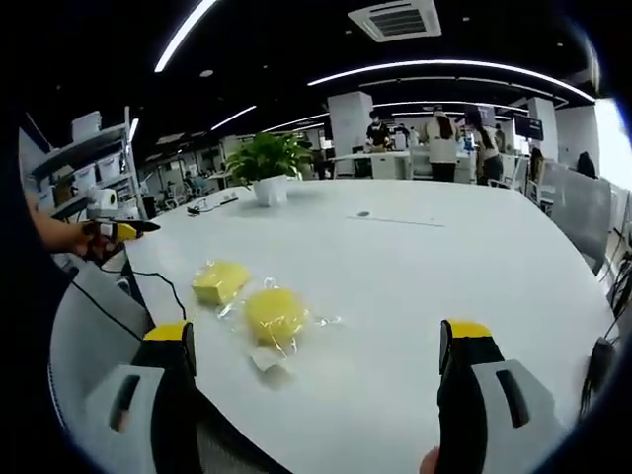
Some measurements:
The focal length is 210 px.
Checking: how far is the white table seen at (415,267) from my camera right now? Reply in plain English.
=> In this image, the depth of the white table seen at (415,267) is roughly 0.344 m.
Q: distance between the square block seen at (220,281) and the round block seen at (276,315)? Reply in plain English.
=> Straight-line distance, the square block seen at (220,281) to the round block seen at (276,315): 0.146 m.
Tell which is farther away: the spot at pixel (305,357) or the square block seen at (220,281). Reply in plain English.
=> Between the spot at pixel (305,357) and the square block seen at (220,281), the object deeper in the scene is the square block seen at (220,281).
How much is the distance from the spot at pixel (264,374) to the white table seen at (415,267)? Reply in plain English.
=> The spot at pixel (264,374) and the white table seen at (415,267) are 0.300 m apart.
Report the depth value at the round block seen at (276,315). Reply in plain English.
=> The round block seen at (276,315) has a depth from the camera of 0.239 m.
